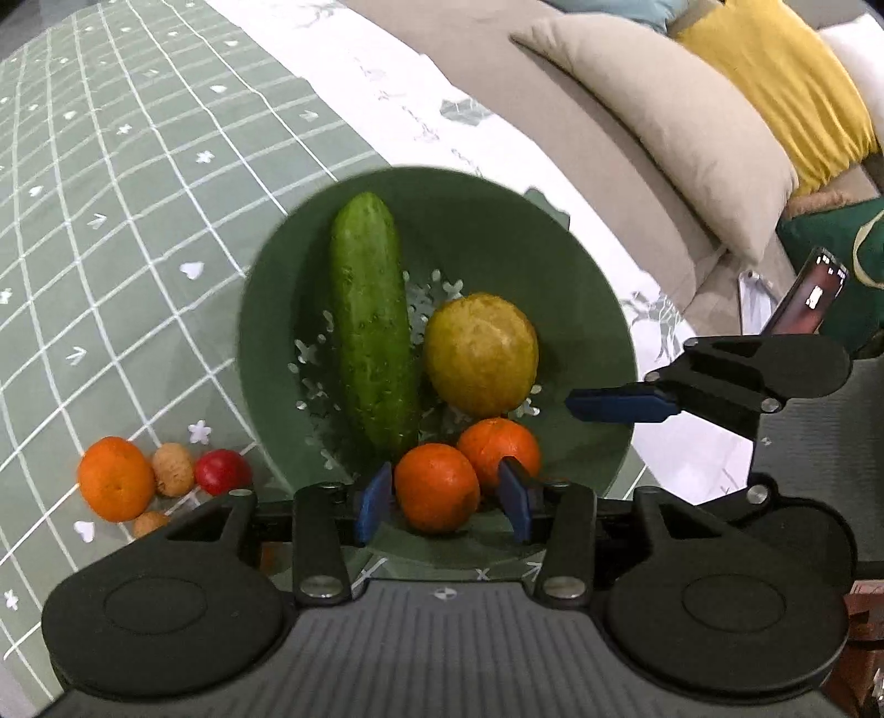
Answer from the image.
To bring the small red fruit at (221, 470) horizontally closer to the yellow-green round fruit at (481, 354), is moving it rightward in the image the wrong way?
no
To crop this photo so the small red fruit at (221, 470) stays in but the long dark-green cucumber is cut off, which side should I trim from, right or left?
right
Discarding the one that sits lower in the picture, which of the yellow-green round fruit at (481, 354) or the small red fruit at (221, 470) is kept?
the yellow-green round fruit
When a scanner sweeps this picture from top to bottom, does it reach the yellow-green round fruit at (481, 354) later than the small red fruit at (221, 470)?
no
